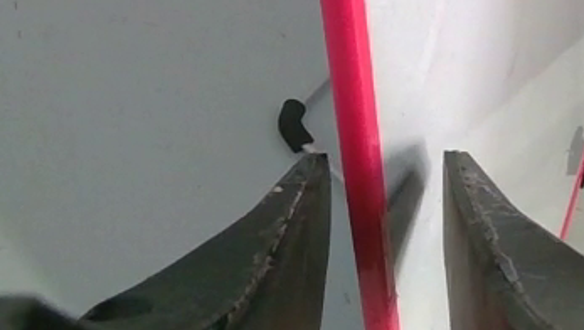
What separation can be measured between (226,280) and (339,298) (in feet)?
0.743

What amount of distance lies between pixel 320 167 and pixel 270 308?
2.09 inches

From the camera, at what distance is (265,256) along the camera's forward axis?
0.093 metres

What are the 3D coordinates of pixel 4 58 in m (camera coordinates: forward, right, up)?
(0.288, -0.108, 0.041)

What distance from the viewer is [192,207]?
294mm

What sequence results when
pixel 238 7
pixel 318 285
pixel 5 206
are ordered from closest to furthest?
pixel 318 285
pixel 5 206
pixel 238 7

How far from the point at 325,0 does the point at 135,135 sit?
0.654 ft

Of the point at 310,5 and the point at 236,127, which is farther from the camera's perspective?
the point at 310,5

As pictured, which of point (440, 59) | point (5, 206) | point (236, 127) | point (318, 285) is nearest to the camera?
point (318, 285)

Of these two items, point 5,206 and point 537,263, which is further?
point 5,206

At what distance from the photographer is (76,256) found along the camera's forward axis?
262 millimetres

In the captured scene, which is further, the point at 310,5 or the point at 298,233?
the point at 310,5

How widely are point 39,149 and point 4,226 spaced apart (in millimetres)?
33

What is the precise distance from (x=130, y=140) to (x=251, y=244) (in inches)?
8.19

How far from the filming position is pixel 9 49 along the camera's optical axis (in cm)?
29.1

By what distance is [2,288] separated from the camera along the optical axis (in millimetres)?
245

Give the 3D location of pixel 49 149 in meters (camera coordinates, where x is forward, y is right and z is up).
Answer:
(0.277, -0.086, 0.007)

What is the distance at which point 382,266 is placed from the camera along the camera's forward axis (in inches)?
5.51

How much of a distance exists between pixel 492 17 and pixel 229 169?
15.4 centimetres

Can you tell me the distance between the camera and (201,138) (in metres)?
0.315

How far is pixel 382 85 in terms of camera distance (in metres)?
0.126

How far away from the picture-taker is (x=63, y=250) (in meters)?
0.261

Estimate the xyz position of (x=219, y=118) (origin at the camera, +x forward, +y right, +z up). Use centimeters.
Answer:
(32.6, -3.1, 2.1)
